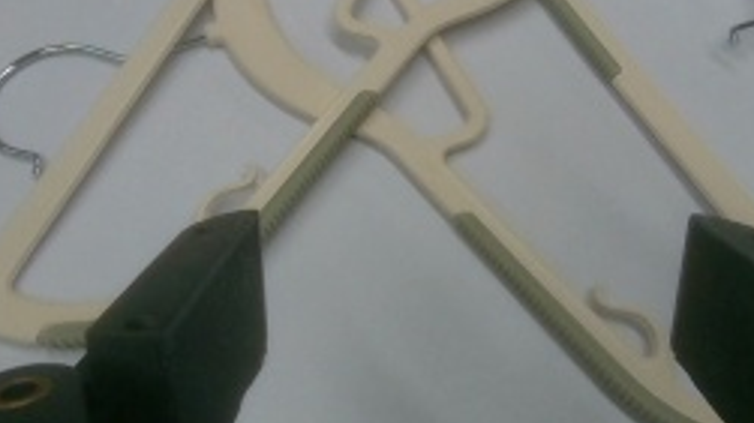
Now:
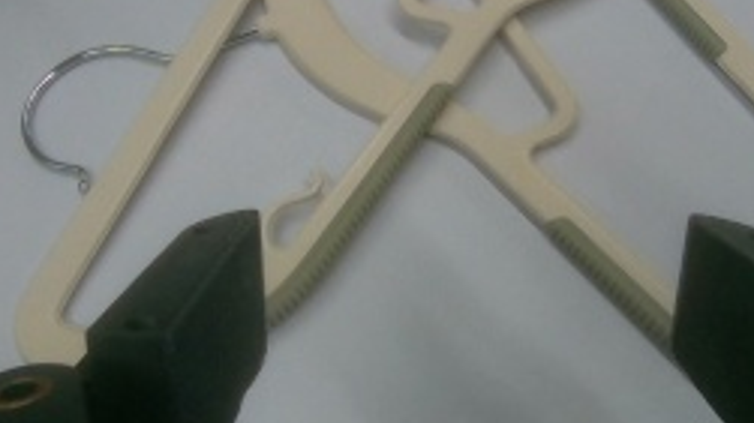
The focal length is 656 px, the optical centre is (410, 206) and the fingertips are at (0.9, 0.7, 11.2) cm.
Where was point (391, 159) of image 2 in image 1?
[319, 156]
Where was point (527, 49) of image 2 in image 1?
[447, 63]
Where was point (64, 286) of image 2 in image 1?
[17, 258]
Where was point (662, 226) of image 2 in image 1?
[557, 225]
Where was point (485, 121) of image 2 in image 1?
[405, 126]
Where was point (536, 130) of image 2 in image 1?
[450, 135]
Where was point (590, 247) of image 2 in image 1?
[493, 242]
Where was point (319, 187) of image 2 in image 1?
[254, 179]
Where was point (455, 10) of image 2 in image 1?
[385, 26]
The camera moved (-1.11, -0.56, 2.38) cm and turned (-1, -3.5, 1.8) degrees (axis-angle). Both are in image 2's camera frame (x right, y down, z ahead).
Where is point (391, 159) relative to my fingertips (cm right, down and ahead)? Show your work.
Same point in image 1: (319, 156)
Lens distortion: small
Corrected for the turn = (319, 156) rotated by (1, 3.5, -1.8) degrees = (358, 147)
Shift in x = 358 − 391 = -33 px
Pixels from centre = 358 − 410 = -52 px
Depth = (focal length × move right − pixels from centre × move ahead) / shift = (656 × (-1.11) − (-52) × 2.38) / (-33) = (-728.16 − (-123.76)) / (-33) = -604.4 / (-33) = 18.3 cm
Right of the camera = (x − centre x) × depth / focal length = (391 − 410) × 18.3 / 656 = -0.5 cm
Down from the camera = (y − centre y) × depth / focal length = (159 − 206) × 18.3 / 656 = -1.3 cm
From the fingertips = (right, down, depth) − fingertips = (-0.5, -1.3, 18.3) − (0.9, 0.7, 11.2) = (-1.4, -2.0, 7.1) cm
Would closing now pinch that exact spot? no
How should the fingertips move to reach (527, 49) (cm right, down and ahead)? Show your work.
Same point in image 1: (447, 63)
Lens distortion: small
Corrected for the turn = (447, 63) rotated by (1, 3.5, -1.8) degrees = (483, 48)
Shift in x = 483 − 527 = -44 px
Pixels from centre = 483 − 410 = 73 px
Depth = (focal length × move right − pixels from centre × move ahead) / shift = (656 × (-1.11) − 73 × 2.38) / (-44) = (-728.16 − 173.74) / (-44) = -901.9 / (-44) = 20.5 cm
Right of the camera = (x − centre x) × depth / focal length = (527 − 410) × 20.5 / 656 = 3.7 cm
Down from the camera = (y − centre y) × depth / focal length = (49 − 206) × 20.5 / 656 = -4.9 cm
From the fingertips = (right, down, depth) − fingertips = (3.7, -4.9, 20.5) − (0.9, 0.7, 11.2) = (2.8, -5.6, 9.3) cm
Would closing now pinch that exact spot? no
